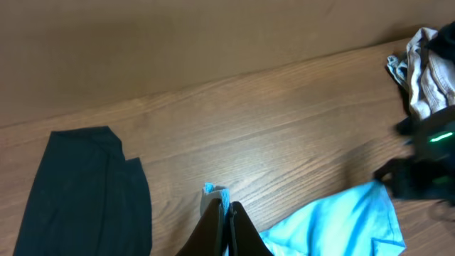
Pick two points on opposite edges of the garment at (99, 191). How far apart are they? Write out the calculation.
True span ~ 22.6 cm
Endpoints: (30, 191), (148, 191)
Span in pixels = 148 - 30 = 118 px
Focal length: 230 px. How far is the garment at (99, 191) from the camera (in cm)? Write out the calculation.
Distance = focal length * true span / span in pixels = 230 * 22.6 / 118 = 44.1 cm
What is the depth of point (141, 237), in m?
0.428
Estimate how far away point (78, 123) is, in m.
0.515
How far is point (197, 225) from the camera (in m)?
0.070
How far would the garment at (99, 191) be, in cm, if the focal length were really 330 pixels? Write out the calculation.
Distance = focal length * true span / span in pixels = 330 * 22.6 / 118 = 63.2 cm
